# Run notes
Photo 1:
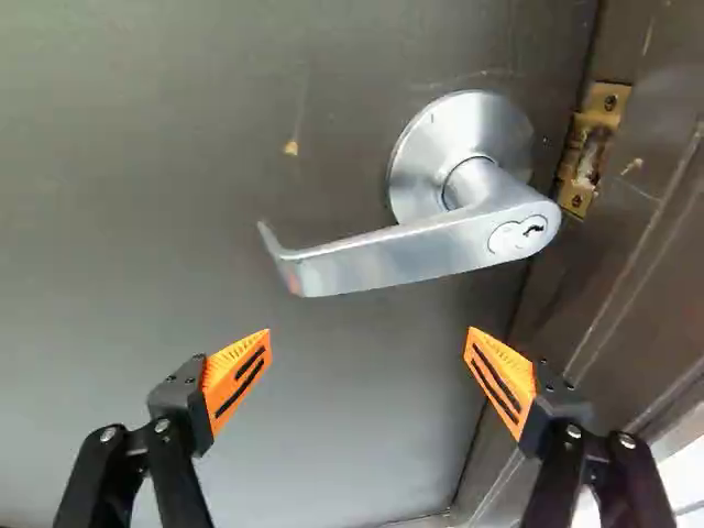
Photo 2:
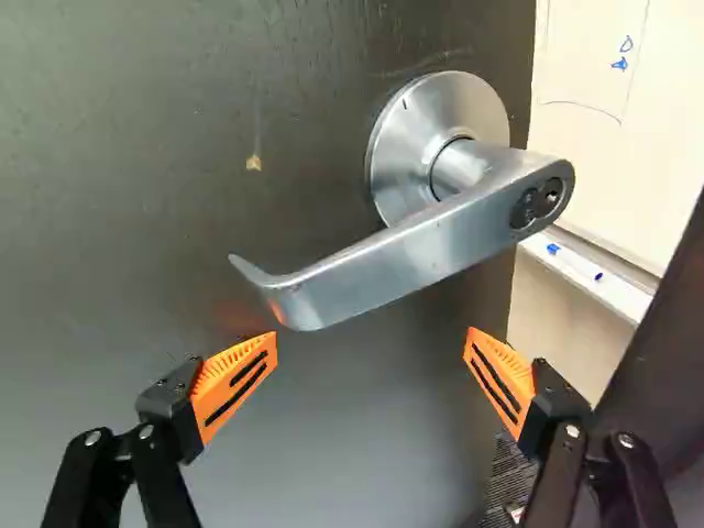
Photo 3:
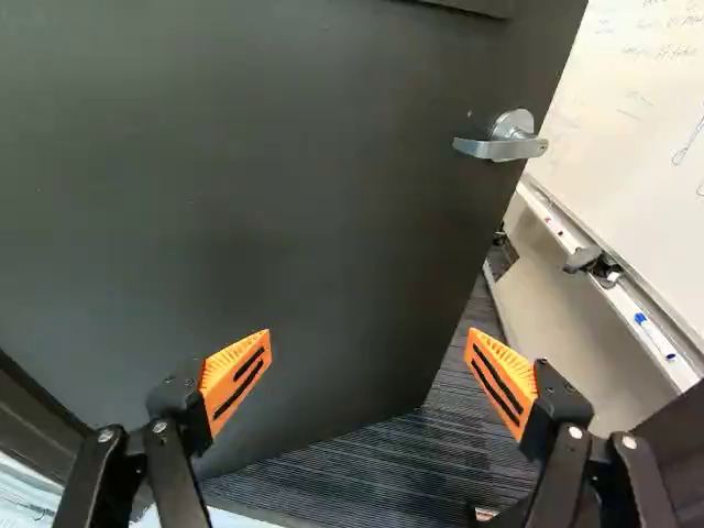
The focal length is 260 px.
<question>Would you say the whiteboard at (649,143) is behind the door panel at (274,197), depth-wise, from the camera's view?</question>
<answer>Yes</answer>
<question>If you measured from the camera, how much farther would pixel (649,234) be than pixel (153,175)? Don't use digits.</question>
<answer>Twelve inches</answer>
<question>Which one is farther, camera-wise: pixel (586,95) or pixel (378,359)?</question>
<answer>Pixel (586,95)</answer>
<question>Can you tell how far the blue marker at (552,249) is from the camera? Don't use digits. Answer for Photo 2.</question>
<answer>Twenty-one inches</answer>
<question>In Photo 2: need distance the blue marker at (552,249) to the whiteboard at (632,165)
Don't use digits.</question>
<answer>Eight inches</answer>
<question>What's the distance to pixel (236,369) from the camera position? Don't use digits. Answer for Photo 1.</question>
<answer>Six inches</answer>
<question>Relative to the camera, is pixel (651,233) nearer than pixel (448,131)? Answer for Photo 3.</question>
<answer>No</answer>
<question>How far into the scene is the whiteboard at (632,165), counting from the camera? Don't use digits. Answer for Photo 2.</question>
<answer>Fifteen inches</answer>
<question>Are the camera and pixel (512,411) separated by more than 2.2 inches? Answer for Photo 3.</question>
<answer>Yes</answer>
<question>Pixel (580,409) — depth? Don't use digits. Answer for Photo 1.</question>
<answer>Four inches</answer>
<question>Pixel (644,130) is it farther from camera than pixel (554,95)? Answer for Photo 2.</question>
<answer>No</answer>
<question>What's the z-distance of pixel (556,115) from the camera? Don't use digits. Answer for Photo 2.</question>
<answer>Nineteen inches</answer>
